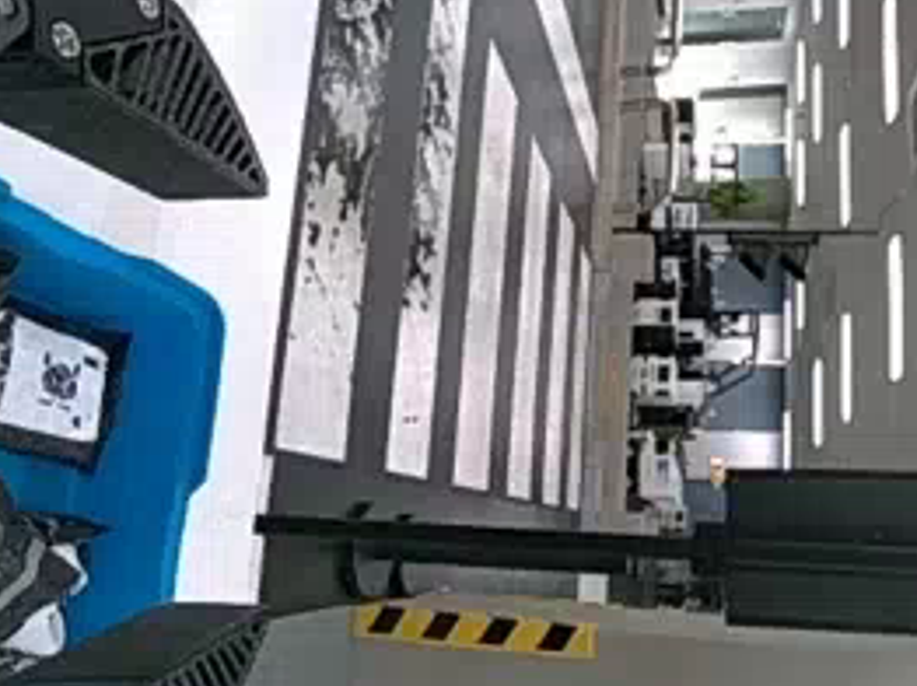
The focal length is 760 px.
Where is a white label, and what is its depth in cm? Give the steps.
Pixel: (57, 365)
Endpoints: (46, 432), (64, 339)
Apparent span = √((64 - 46)² + (432 - 339)²) = 95 px
Real span ≈ 5.1 cm
Depth = focal length · real span / apparent span = 760 · 5.1 / 95 = 40.8 cm
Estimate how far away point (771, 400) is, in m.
11.15
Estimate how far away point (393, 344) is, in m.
2.75
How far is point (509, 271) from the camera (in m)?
4.23
